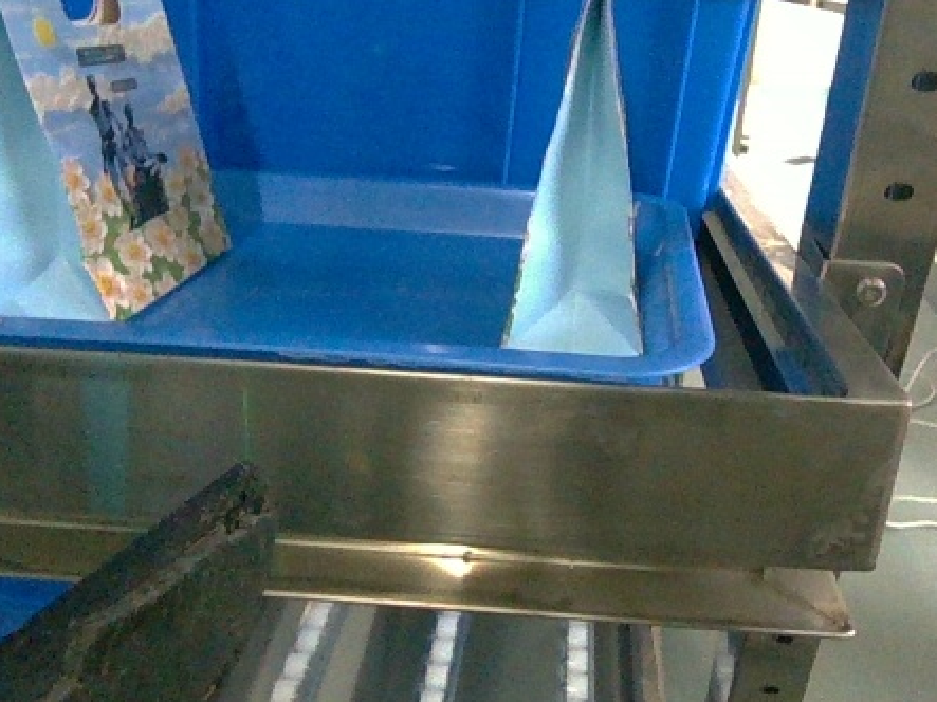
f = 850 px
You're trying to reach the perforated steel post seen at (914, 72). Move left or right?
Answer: The perforated steel post seen at (914, 72) is positioned to the gripper's right.
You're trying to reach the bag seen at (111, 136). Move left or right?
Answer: The bag seen at (111, 136) is positioned to the gripper's left.
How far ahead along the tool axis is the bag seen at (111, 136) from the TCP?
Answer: The remaining forward travel before the fingers are even with the bag seen at (111, 136) is 0.273 m.
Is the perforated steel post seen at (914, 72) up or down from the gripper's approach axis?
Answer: For pointing at the perforated steel post seen at (914, 72), the required vertical shift in the gripper's own frame is down.
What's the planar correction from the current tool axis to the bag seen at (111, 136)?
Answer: Aligning the claw with the bag seen at (111, 136) in the gripper frame takes 0.201 m left and 0.049 m down.
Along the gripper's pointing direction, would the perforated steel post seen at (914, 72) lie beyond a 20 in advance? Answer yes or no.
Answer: no
